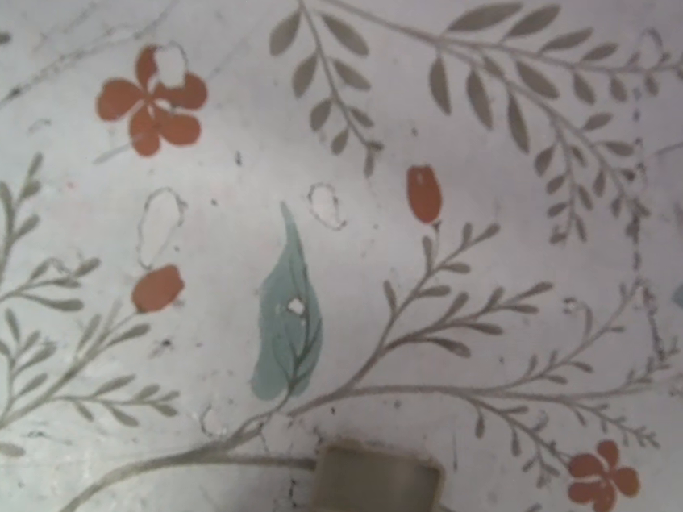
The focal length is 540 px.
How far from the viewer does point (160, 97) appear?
0.092m

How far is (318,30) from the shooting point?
9.4 centimetres

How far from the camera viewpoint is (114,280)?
9.3cm

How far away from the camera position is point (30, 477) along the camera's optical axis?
9.4 centimetres

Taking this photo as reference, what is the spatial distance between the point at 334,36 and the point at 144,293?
53mm

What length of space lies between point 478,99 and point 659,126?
0.034 meters

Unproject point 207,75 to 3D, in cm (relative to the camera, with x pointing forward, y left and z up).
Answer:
(9.3, 2.3, 2.8)

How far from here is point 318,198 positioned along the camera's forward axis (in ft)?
0.314

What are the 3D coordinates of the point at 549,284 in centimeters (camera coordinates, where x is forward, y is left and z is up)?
(10.1, -3.8, -0.5)

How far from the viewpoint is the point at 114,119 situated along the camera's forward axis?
9.2 cm

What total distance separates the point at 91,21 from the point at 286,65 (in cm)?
3.2

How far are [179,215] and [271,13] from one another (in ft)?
0.116

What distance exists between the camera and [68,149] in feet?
0.299

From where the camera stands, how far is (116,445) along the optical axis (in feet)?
0.311

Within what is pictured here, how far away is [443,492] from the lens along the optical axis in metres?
0.101

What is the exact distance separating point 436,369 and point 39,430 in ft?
0.237

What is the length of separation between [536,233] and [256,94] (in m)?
0.055

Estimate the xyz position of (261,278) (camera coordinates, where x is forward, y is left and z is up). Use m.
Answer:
(0.096, 0.014, -0.004)
